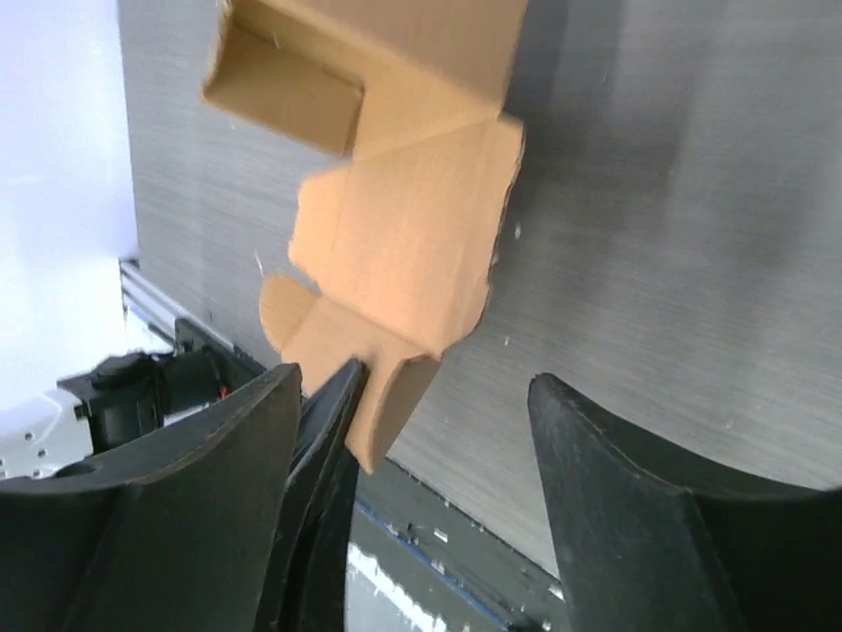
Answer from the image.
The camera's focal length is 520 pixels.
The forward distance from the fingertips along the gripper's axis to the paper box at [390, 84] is 208 millimetres.
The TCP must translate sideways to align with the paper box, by 17 millimetres to the left.
